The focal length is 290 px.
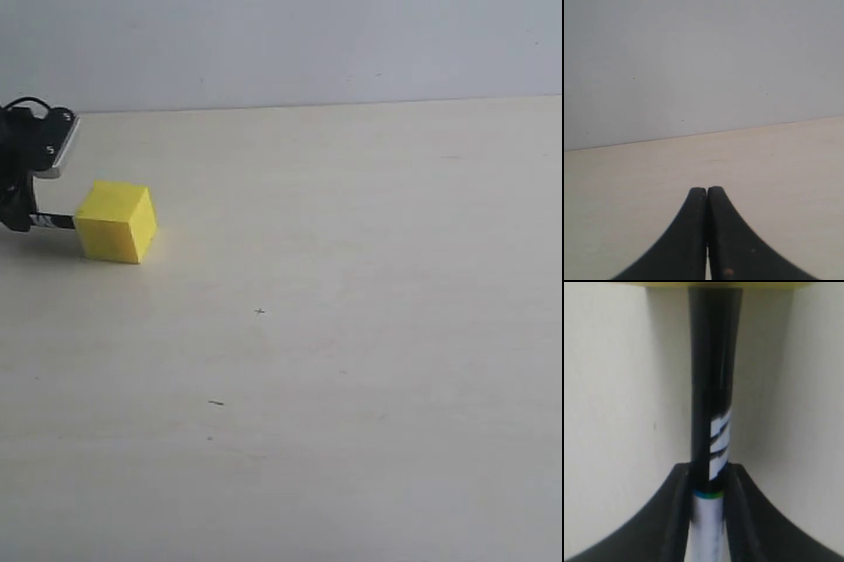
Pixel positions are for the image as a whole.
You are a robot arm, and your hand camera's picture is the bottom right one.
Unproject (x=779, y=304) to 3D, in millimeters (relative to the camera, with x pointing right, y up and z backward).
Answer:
(30, 47, -114)

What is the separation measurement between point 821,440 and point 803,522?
0.05 meters

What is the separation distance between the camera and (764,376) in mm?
126

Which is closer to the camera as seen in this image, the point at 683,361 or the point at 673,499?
the point at 673,499

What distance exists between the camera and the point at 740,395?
5.16 inches

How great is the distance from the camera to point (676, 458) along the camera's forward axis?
5.90 inches

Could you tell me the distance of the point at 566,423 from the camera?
0.15m

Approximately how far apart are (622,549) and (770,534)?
0.03 m

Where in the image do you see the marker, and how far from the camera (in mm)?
(710, 393), 88 mm

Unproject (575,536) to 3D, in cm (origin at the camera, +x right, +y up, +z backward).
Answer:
(-8.0, -7.1, -18.4)

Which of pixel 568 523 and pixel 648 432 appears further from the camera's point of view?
pixel 568 523

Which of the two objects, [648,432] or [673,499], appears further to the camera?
[648,432]

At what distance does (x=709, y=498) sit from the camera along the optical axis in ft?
0.34

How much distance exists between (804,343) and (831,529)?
96 mm

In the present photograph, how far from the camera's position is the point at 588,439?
155mm

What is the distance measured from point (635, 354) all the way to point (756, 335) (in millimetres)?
56

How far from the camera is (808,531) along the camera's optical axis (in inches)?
6.01

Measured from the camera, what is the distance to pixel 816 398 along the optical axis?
12.6 centimetres
